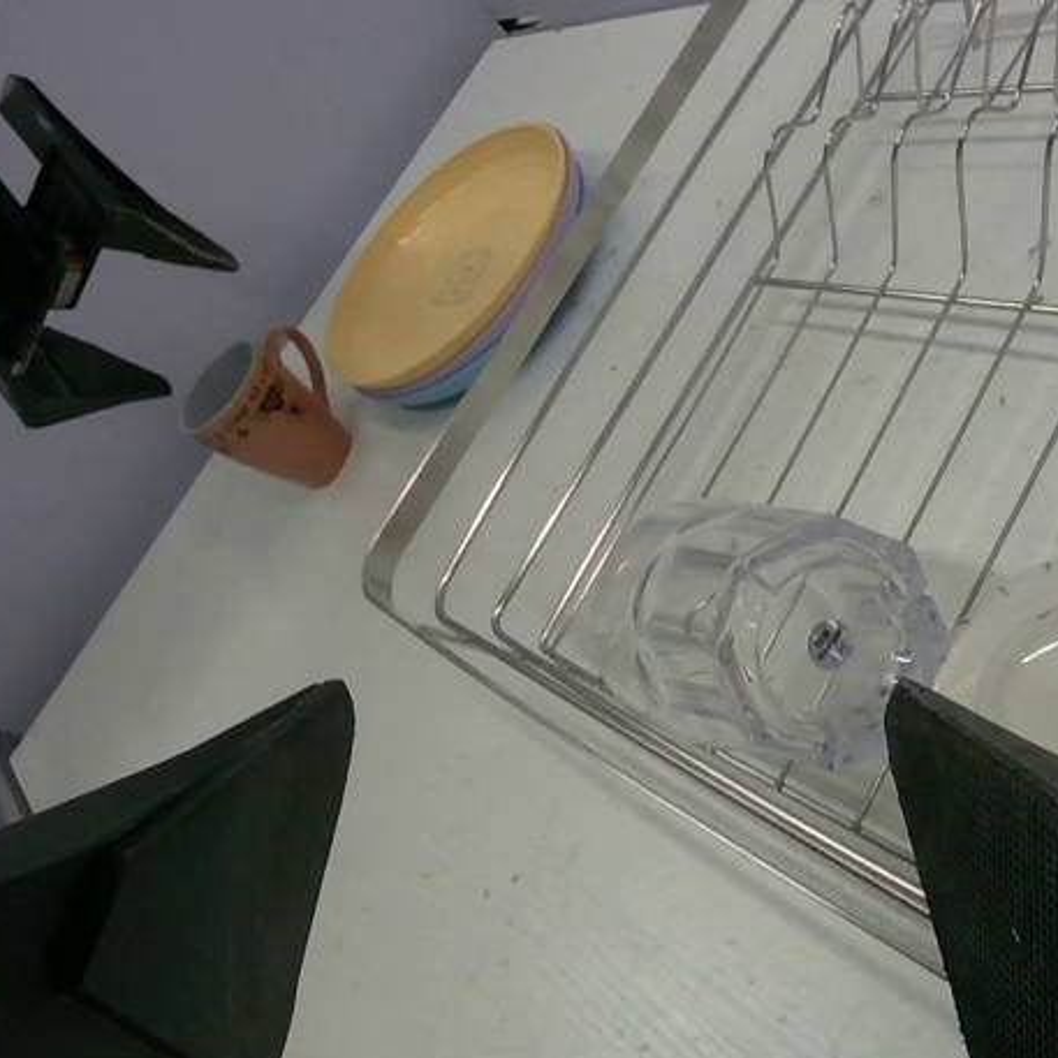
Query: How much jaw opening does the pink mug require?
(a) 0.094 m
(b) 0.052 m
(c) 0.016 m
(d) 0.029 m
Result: (a) 0.094 m
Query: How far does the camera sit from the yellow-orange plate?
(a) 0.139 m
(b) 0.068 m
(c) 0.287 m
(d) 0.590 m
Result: (d) 0.590 m
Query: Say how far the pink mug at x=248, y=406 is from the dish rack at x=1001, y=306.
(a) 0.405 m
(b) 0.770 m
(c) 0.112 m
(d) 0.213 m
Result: (a) 0.405 m
